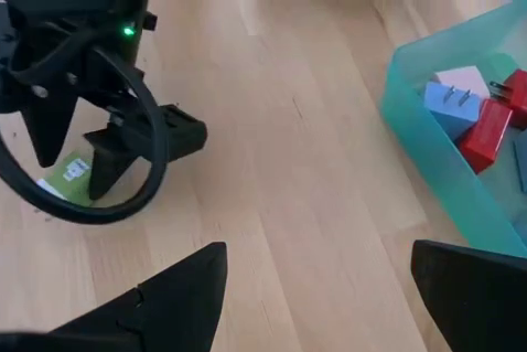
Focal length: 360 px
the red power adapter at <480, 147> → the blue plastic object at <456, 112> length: 3.4 cm
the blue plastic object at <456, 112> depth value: 28.7 cm
